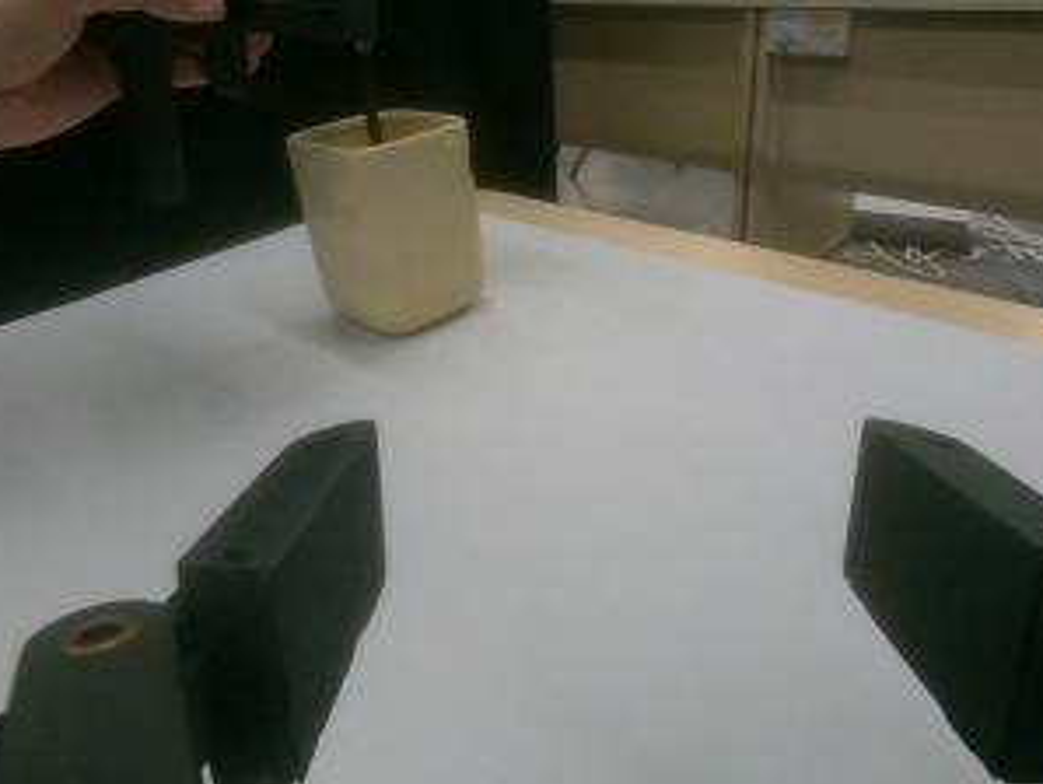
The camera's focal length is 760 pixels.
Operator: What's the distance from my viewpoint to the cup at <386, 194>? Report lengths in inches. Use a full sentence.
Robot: Judging by eye, the cup at <386, 194> is 15.5 inches from the camera.
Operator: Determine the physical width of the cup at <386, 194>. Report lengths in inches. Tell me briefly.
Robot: The true width of the cup at <386, 194> is 3.6 inches.
